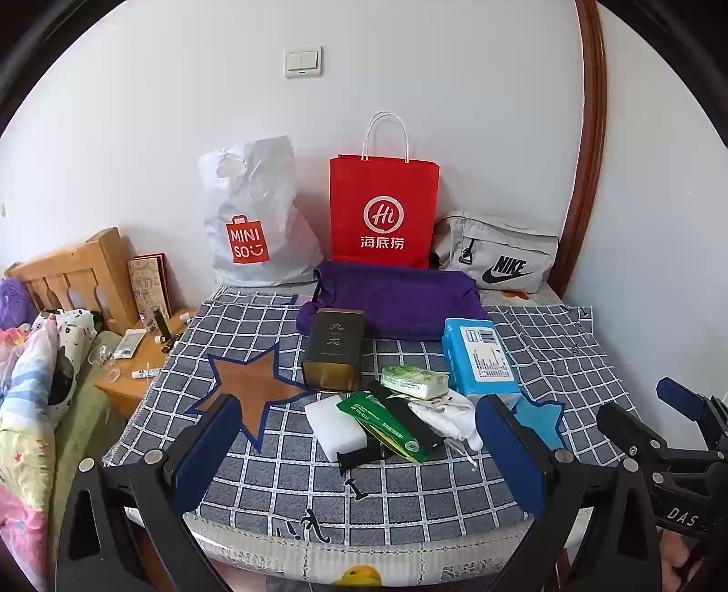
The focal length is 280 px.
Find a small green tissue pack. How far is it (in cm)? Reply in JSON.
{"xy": [414, 381], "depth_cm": 32.4}
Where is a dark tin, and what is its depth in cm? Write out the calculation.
Position in the image: (334, 349)
Edge pixels: (306, 347), (362, 353)
Span in pixels = sqrt((362 - 306)^2 + (353 - 347)^2) = 56 px
True span ≈ 7.9 cm
Depth = focal length * true span / span in pixels = 280 * 7.9 / 56 = 39.5 cm
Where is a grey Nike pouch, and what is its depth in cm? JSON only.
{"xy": [498, 255], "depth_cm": 59.6}
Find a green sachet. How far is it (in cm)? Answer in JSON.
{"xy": [387, 421], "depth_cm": 31.2}
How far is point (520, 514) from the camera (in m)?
0.235
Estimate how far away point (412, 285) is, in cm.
62.5
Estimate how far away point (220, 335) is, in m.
0.478
